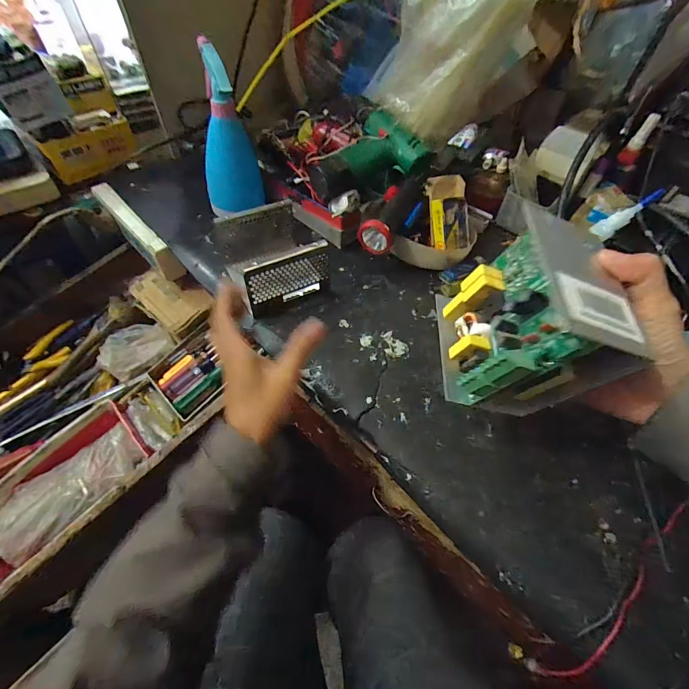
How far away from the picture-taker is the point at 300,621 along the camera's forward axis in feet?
1.475

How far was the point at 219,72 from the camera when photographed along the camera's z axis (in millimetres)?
428

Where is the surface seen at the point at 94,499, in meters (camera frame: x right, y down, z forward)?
(-0.317, 0.197, 0.448)

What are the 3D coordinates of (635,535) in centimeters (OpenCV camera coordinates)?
(25.7, 16.9, 31.3)

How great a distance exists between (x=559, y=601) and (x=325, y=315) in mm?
352

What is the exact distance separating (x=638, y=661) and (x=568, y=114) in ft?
2.476

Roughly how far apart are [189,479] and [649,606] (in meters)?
0.384

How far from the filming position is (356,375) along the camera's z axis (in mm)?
393

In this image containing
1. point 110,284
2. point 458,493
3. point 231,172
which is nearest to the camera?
point 458,493

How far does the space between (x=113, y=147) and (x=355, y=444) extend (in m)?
0.640

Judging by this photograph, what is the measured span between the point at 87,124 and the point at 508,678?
945mm

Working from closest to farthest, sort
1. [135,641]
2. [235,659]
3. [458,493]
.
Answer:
[135,641], [458,493], [235,659]

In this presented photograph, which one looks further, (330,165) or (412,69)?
(412,69)

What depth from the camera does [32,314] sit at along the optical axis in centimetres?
59.9

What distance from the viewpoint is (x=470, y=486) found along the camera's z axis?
13.30 inches

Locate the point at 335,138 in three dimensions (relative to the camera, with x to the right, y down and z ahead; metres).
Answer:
(-0.014, -0.330, 0.566)

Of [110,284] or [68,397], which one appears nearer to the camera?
[68,397]

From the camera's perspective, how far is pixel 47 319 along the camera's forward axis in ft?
2.070

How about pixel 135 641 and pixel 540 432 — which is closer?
pixel 135 641

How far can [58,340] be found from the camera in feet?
1.989

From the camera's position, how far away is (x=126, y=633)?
0.228m

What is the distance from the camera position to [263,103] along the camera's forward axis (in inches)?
28.47

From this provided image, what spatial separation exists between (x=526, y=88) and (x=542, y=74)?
9.3cm
